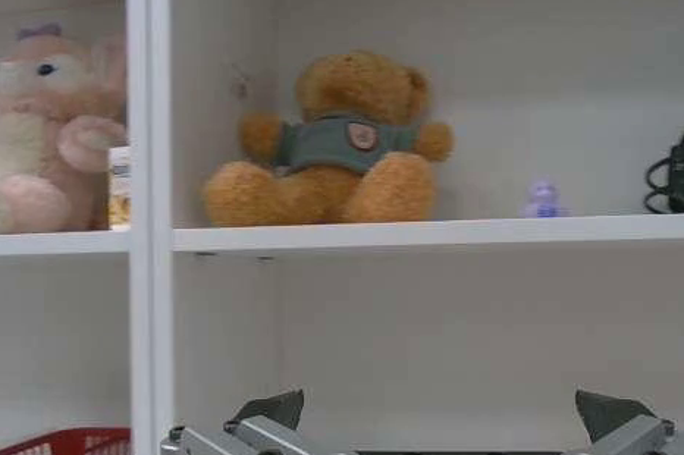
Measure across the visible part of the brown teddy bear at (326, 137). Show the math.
True size ≈ 22.0 cm
Edges: (241, 140), (451, 134)
Size in pixels = √((451 - 241)² + (140 - 134)²) = 210 px
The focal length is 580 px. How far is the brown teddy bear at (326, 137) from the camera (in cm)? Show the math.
Depth = focal length × true size / size in pixels = 580 × 22.0 / 210 = 60.8 cm
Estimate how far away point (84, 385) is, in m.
0.74
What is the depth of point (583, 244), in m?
0.46
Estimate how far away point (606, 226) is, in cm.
43.0
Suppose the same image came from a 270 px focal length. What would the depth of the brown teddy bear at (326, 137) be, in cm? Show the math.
Depth = focal length × true size / size in pixels = 270 × 22.0 / 210 = 28.3 cm
